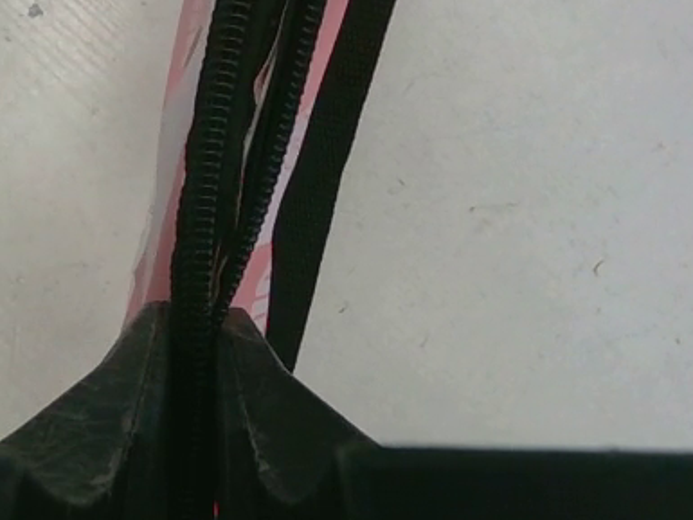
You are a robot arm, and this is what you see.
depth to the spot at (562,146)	35 centimetres
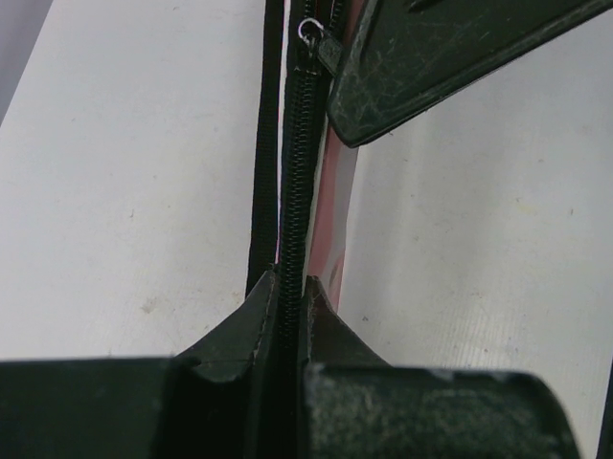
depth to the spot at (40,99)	50 centimetres
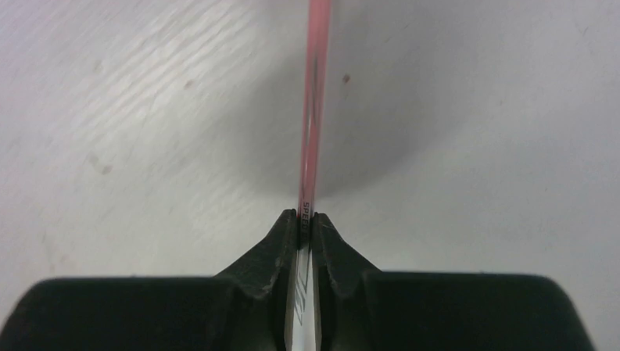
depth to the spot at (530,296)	3 centimetres
